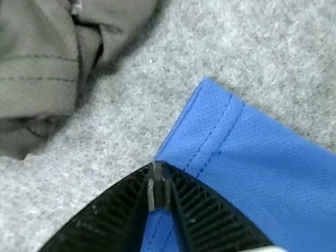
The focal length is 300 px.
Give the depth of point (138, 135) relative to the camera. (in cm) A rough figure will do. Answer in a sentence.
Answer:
It's 12 cm away.
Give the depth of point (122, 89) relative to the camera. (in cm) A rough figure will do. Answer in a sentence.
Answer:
It's 12 cm away.
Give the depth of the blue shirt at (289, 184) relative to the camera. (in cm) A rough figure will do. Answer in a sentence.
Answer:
It's 12 cm away.
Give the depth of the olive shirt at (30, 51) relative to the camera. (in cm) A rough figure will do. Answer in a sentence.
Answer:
It's 9 cm away.
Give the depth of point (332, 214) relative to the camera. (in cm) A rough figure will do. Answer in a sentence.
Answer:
It's 12 cm away.
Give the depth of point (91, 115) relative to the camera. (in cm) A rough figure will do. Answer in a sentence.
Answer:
It's 12 cm away.
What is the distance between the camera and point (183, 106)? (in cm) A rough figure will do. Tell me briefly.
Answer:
About 12 cm.
